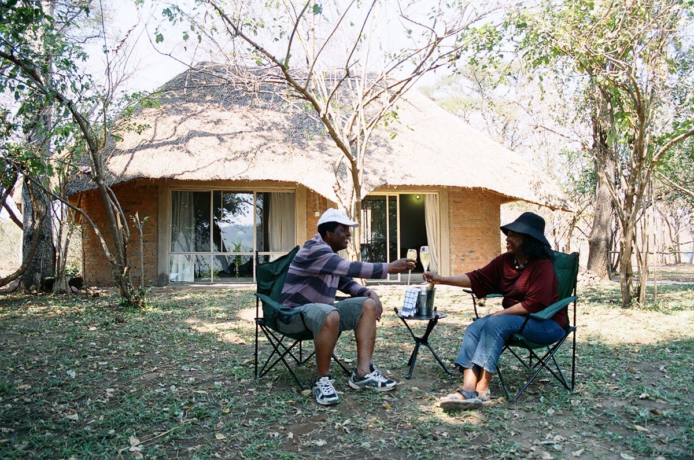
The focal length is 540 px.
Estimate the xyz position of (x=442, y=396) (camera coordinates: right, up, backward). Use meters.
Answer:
(0.55, -0.97, -3.14)

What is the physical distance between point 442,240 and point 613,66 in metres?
4.74

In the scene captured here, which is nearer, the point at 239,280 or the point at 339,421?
the point at 339,421

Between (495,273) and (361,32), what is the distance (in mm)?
3677

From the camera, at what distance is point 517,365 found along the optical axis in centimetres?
380

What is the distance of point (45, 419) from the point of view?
9.05 feet

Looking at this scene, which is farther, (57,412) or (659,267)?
(659,267)

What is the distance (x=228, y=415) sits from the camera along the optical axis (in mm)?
2863

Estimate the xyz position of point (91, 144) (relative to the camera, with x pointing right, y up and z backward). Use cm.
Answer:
(-271, 90, -570)

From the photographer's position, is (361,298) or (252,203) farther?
(252,203)

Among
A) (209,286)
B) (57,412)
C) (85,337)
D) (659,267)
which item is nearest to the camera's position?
(57,412)

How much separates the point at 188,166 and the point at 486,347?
7094mm

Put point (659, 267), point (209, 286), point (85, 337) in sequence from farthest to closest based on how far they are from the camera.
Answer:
1. point (659, 267)
2. point (209, 286)
3. point (85, 337)

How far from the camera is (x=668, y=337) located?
4.82 m

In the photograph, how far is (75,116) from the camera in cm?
523

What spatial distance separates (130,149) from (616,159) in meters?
7.46

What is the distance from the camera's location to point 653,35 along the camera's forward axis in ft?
19.9

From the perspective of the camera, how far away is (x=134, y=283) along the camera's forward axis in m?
9.43

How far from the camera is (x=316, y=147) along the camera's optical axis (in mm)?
9711

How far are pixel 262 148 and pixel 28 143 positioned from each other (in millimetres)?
3608

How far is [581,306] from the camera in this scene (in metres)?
6.91

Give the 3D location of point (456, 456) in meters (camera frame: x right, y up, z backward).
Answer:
(0.48, -1.00, -2.37)

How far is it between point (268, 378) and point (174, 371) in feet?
2.33
